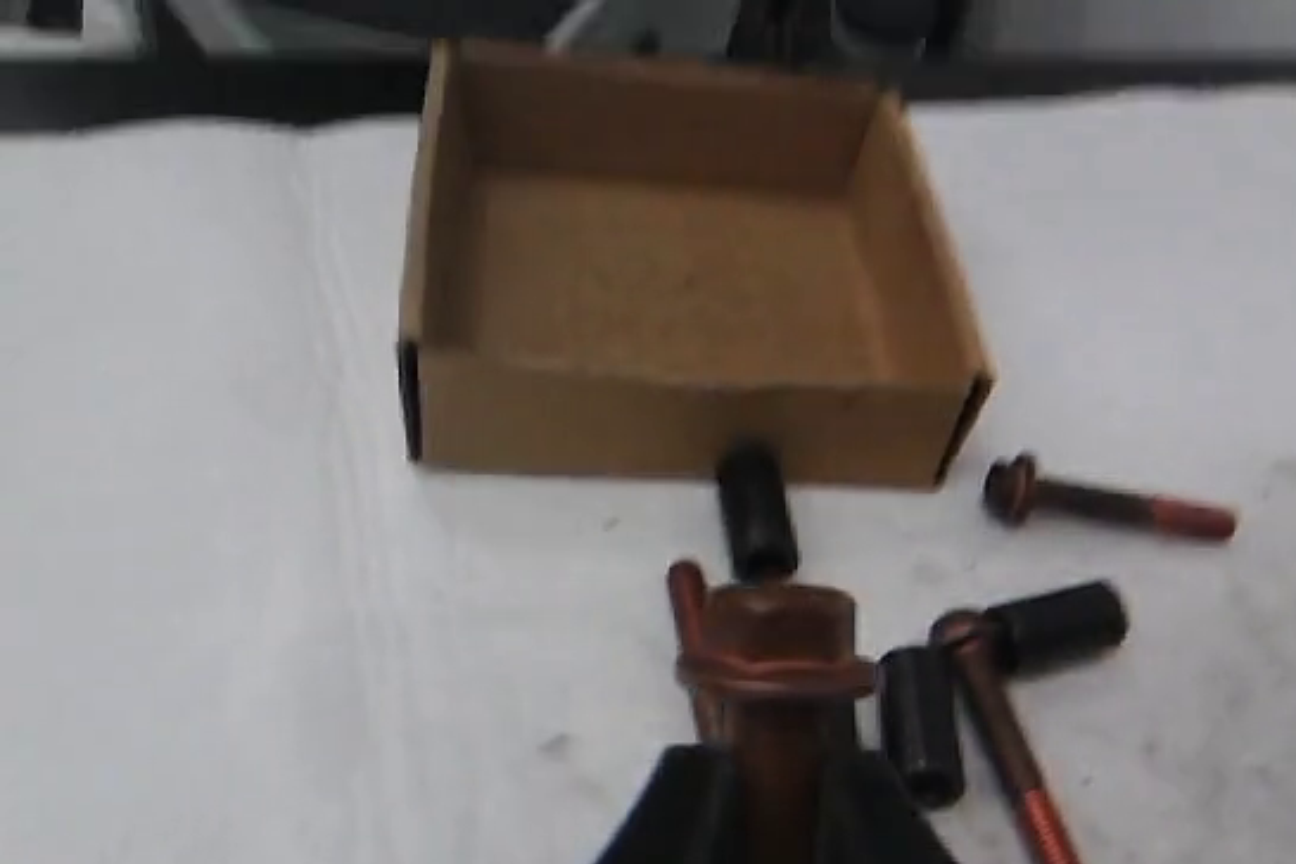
(1) Which direction, left or right, would you tug the bolt near (1014, 487) to get it nearer the middle of the image?
Solution: left
(2) If this image were projected onto a see-through screen, is the bolt near (1014, 487) on the right or left for viewers behind the screen?
Solution: left
